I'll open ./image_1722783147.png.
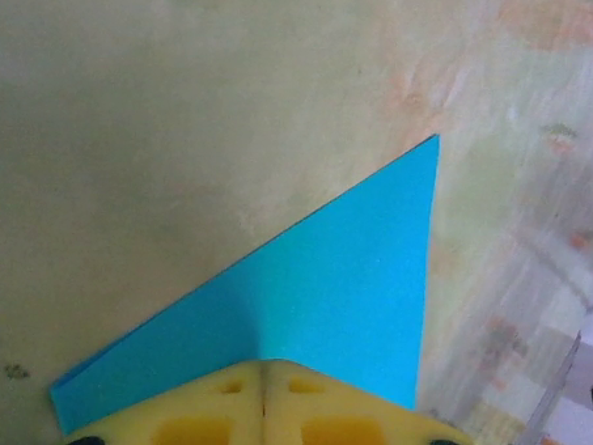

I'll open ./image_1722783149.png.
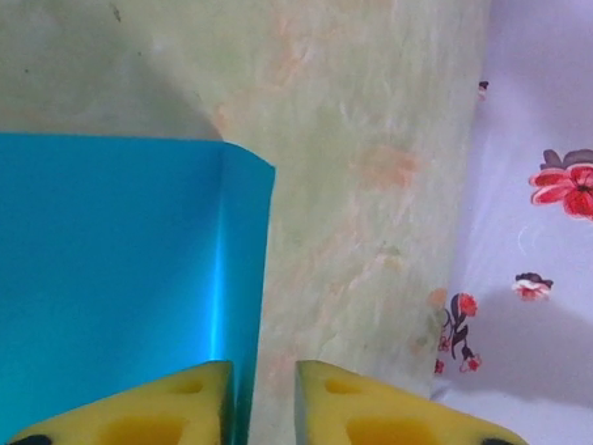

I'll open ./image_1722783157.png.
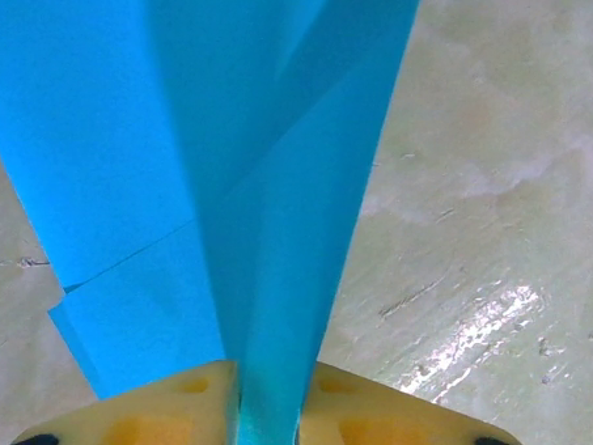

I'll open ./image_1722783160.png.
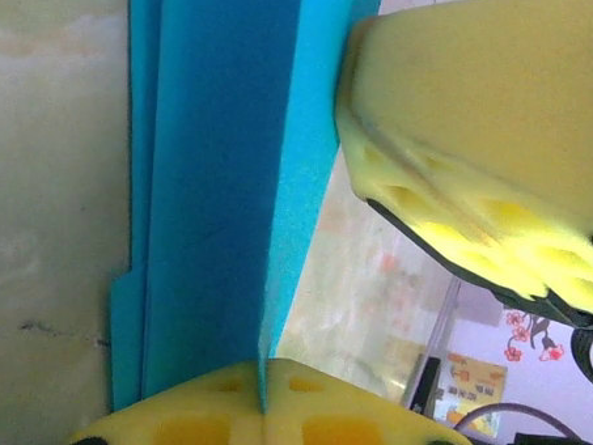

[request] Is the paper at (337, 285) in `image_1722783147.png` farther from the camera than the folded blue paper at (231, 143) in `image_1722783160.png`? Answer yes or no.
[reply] yes
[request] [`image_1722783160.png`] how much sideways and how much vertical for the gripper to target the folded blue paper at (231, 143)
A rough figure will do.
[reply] 0 centimeters left, 5 centimeters up
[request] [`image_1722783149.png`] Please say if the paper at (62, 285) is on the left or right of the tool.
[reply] left
